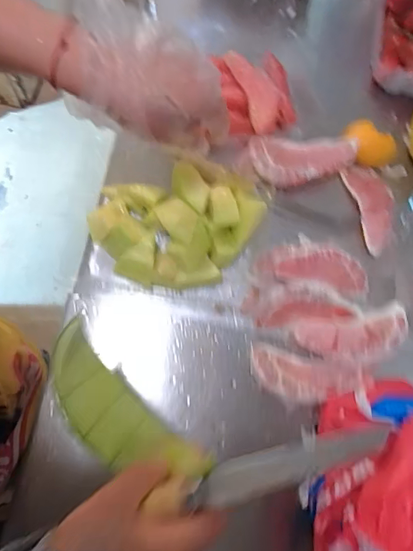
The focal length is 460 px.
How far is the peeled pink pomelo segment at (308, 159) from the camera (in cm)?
49.9
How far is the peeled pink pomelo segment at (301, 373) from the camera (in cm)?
45.1
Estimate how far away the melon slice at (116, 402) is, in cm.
31.6
